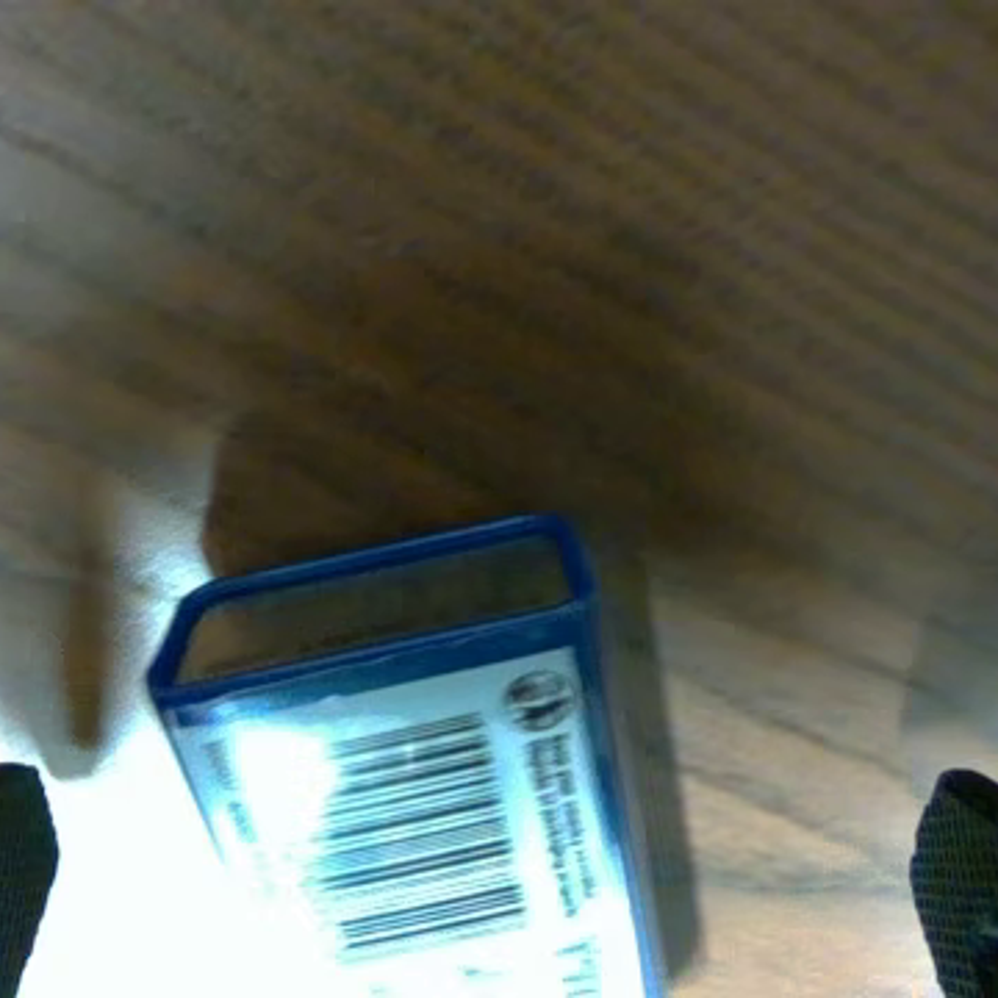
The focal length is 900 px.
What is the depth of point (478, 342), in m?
0.087
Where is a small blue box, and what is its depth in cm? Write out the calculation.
Pixel: (378, 688)
Endpoints: (209, 827), (617, 750)
Size in the image = √((617 − 209)² + (827 − 750)²) = 415 px
Actual size ≈ 3.7 cm
Depth = focal length × actual size ÷ size in the image = 900 × 3.7 ÷ 415 = 8.0 cm
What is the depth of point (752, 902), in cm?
11.8
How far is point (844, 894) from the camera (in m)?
0.119
